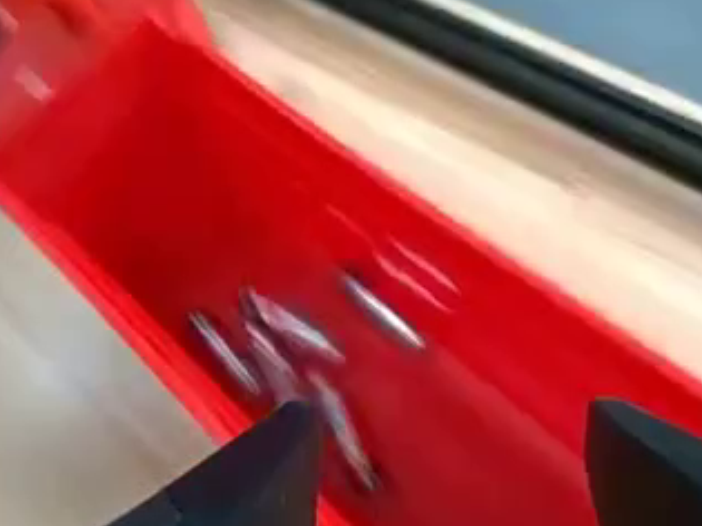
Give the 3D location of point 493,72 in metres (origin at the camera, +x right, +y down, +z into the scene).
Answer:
(0.075, -0.100, 0.381)

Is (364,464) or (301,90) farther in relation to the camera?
(301,90)

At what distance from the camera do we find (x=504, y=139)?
0.367 meters

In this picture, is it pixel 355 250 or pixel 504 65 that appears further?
pixel 504 65

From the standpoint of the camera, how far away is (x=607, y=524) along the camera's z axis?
93mm

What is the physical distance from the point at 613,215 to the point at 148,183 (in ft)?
0.728

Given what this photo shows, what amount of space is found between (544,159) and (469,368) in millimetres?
117

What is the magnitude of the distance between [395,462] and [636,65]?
4.610 feet

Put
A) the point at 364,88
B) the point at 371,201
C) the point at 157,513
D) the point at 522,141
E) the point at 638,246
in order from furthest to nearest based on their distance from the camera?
the point at 364,88, the point at 522,141, the point at 638,246, the point at 371,201, the point at 157,513

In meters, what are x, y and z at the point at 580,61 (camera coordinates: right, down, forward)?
(0.116, -0.101, 0.363)

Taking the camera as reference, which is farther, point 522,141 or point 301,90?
point 301,90

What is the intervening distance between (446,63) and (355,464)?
0.227m

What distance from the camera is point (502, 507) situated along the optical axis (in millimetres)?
274

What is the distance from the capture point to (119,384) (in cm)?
35.3

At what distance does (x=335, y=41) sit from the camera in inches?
17.03

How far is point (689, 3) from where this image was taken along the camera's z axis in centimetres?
153.9

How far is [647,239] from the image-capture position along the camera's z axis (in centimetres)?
32.0

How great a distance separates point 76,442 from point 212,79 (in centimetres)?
17.9

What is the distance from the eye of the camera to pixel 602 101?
35.0 centimetres

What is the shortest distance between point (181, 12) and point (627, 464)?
0.403 m

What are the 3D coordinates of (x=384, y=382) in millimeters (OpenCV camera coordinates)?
(15, 52, 314)

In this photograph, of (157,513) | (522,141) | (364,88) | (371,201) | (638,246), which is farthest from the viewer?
(364,88)

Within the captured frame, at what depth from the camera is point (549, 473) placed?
0.277m
